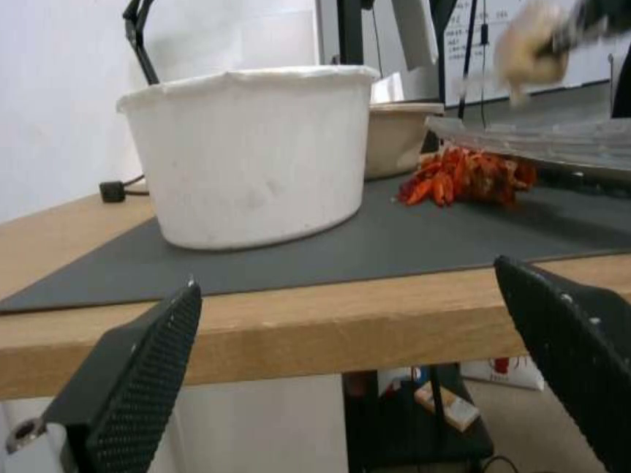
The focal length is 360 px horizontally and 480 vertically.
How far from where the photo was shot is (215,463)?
995 millimetres

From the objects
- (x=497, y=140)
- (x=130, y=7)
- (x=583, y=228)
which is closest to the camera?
(x=583, y=228)

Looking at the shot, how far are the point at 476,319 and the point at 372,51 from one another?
8.388ft

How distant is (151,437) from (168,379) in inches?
0.47

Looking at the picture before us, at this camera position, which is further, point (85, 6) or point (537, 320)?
point (85, 6)

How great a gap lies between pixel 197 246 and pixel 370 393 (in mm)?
1042

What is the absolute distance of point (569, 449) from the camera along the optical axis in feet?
3.56

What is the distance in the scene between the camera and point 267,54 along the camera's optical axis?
2.455 ft

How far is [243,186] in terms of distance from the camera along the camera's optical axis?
0.823 ft

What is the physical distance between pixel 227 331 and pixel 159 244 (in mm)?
179

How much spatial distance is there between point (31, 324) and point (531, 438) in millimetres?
1345

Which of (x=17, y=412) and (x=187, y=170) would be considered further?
(x=17, y=412)

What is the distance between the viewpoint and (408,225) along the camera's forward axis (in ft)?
0.88

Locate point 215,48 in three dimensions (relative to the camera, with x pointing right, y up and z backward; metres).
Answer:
(-0.222, 0.313, -0.796)

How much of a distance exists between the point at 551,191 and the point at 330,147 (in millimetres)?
198

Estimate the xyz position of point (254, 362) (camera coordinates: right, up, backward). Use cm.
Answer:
(-2.8, -4.3, -16.1)

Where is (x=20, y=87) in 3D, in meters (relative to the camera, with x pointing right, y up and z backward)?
(-0.694, 0.263, -0.836)

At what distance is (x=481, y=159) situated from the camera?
0.31 m

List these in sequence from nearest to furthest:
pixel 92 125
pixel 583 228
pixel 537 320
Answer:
pixel 537 320
pixel 583 228
pixel 92 125

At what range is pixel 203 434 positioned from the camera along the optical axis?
97.7 centimetres

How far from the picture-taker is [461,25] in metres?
2.39

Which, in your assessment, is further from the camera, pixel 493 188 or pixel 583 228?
pixel 493 188

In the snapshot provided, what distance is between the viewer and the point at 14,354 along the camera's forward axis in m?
0.17
